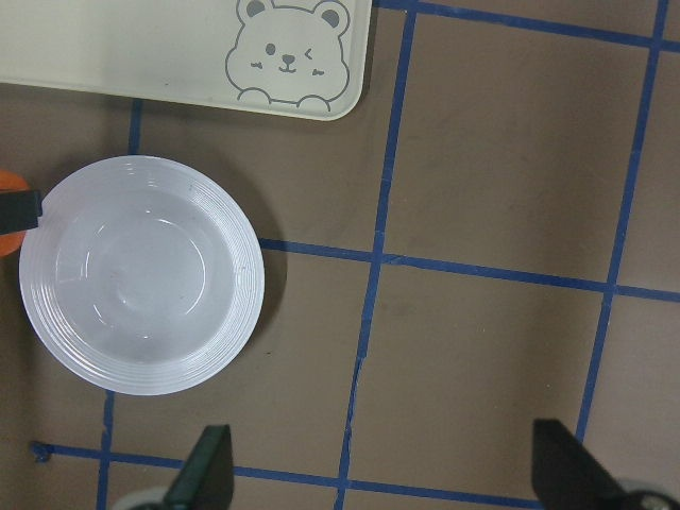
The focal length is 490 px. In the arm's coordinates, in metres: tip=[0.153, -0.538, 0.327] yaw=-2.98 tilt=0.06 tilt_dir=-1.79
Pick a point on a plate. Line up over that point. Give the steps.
Plate: at (142, 270)
Where the gripper would land: (347, 295)
Gap right in the image ≈ -0.197 m
Gap up in the image ≈ 0.031 m
Image right, in the arm's axes = (cos(yaw), sin(yaw)) = (cos(-2.98), sin(-2.98)) = (-0.987, -0.161)
Image up, in the arm's axes = (-sin(yaw), cos(yaw)) = (0.161, -0.987)
Move = gap right × image right + gap up × image up = -0.197 × (-0.987, -0.161) + 0.031 × (0.161, -0.987) = (0.199, 0.001) m
New position = tip + move = (0.153, -0.538) + (0.199, 0.001) = (0.352, -0.537) m
Length of the move = √(0.199² + 0.001²) = 0.199 m
Lined up to begin with (within 0.02 m)? 0.199 ≥ 0.02, so no
